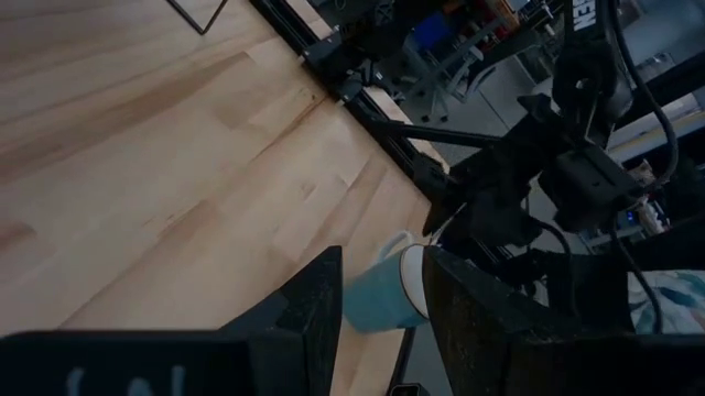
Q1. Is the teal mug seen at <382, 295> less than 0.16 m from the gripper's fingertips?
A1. no

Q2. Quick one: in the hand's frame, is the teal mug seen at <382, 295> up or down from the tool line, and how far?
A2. 0.192 m down

